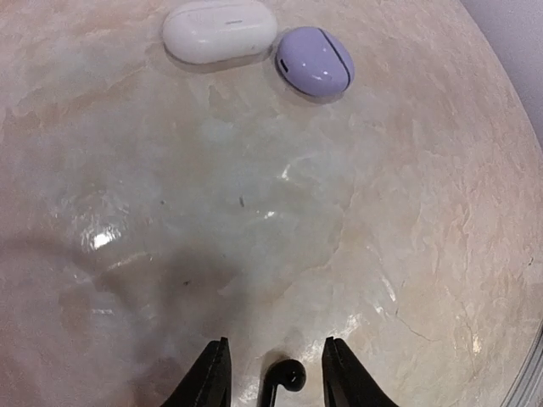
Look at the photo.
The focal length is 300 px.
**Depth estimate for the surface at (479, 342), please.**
19.5 cm or so.

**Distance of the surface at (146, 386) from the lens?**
10.5 cm from the camera.

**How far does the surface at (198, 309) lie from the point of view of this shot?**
The surface at (198, 309) sits about 12.3 cm away.

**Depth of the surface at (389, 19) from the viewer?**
Around 24.2 cm.

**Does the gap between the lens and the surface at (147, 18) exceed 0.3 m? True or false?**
false

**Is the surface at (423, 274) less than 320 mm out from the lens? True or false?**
true

